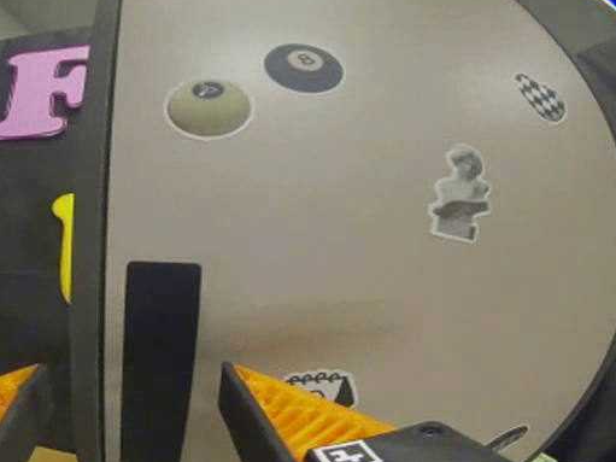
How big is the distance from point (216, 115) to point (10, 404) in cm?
14.9

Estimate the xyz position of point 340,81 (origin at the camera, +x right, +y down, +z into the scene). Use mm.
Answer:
(21, -77, 175)

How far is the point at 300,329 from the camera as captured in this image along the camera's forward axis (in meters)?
0.166

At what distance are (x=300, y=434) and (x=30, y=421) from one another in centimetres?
9.1

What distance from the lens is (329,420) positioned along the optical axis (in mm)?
111

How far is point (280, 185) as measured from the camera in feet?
0.541

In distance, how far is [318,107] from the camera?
172 mm

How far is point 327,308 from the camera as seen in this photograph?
16.8 centimetres

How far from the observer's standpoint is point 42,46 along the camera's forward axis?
454 millimetres

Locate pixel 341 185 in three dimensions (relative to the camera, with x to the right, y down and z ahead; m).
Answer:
(0.015, -0.022, 0.172)

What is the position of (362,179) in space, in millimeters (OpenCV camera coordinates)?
(25, -25, 174)

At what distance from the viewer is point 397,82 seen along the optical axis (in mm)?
182

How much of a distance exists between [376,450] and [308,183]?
117mm

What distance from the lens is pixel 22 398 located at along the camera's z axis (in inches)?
3.57

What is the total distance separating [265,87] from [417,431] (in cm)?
15.6

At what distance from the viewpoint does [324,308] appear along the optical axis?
0.552 ft

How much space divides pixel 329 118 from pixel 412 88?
0.053 meters
